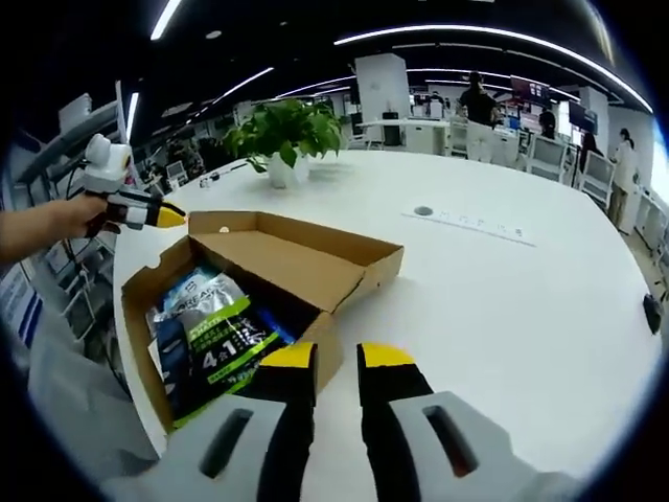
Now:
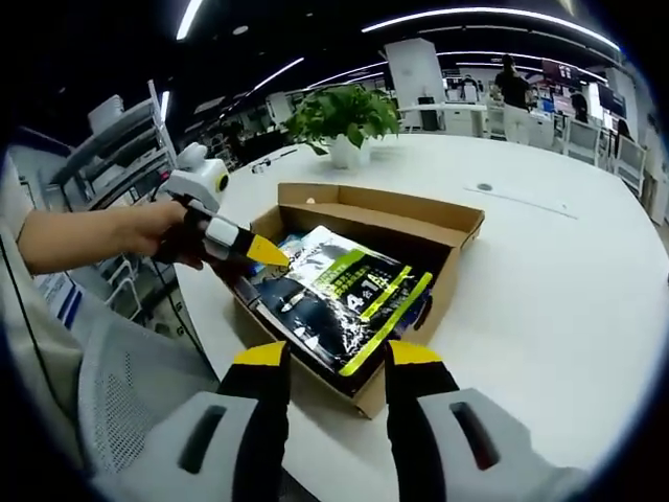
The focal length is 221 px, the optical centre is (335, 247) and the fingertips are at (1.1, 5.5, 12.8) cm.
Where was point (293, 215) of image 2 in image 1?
[198, 248]
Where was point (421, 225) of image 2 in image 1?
[330, 262]
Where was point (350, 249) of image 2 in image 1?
[233, 300]
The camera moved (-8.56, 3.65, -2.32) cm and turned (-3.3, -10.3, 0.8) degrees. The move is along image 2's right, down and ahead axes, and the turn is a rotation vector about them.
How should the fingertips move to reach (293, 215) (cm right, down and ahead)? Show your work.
Same point in image 1: (198, 248)
Lens distortion: too large to triangulate
Estimated depth ~ 34.9 cm
Right of the camera ~ -6.9 cm
Down from the camera ~ -5.0 cm
Offset = (right, down, depth) - fingertips = (-6.9, -5.0, 34.9) - (1.1, 5.5, 12.8) = (-8.0, -10.5, 22.1) cm
Would closing now pinch that exact spot? no
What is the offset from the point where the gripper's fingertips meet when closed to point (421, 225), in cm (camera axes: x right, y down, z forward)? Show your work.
Same point in image 1: (330, 262)
Lens distortion: too large to triangulate
Estimated depth ~ 32.4 cm
Right of the camera ~ 13.3 cm
Down from the camera ~ -3.4 cm
Offset = (right, down, depth) - fingertips = (13.3, -3.4, 32.4) - (1.1, 5.5, 12.8) = (12.2, -8.9, 19.6) cm
Would closing now pinch that exact spot? no
